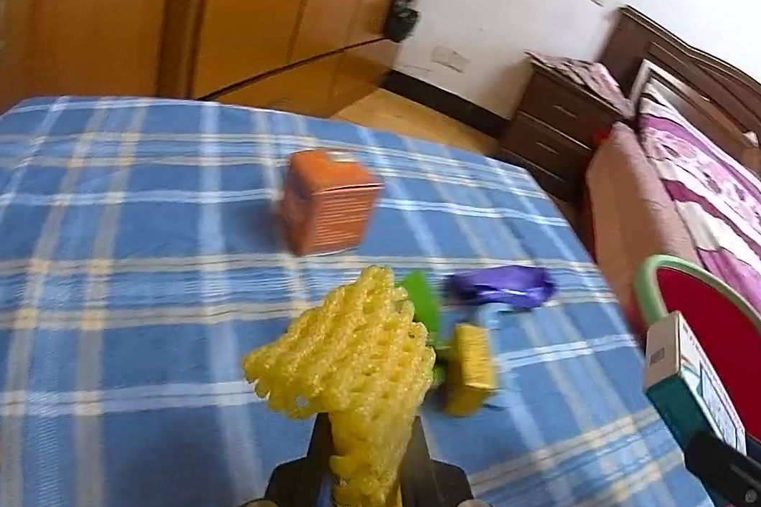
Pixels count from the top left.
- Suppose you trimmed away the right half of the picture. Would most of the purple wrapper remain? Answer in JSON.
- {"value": "no"}
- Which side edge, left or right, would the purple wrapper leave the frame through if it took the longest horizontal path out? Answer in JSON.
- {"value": "left"}
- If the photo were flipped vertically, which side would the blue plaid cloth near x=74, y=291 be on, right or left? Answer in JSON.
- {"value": "left"}
